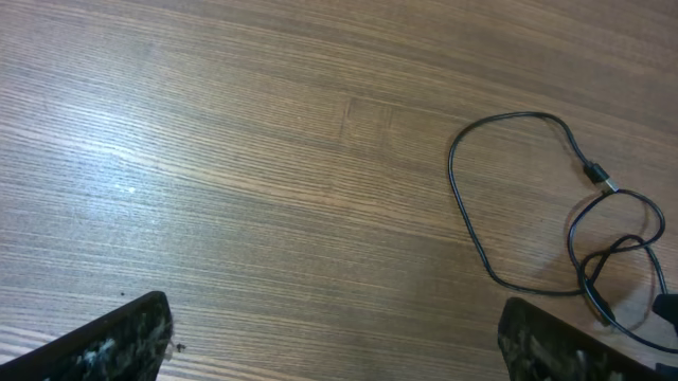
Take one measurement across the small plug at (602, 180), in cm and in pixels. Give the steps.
Actual size ≈ 3.6 cm
Edge pixels: (587, 165), (614, 192)
Size in the image = √((614 - 587)² + (192 - 165)²) = 38 px
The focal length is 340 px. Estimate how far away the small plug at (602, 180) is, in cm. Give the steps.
Depth = focal length · actual size / size in the image = 340 · 3.6 / 38 = 32.2 cm
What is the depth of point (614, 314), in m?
0.29
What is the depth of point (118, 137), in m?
0.26
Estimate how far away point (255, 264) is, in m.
0.26
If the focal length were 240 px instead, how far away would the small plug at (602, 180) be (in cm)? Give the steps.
Depth = focal length · actual size / size in the image = 240 · 3.6 / 38 = 22.7 cm
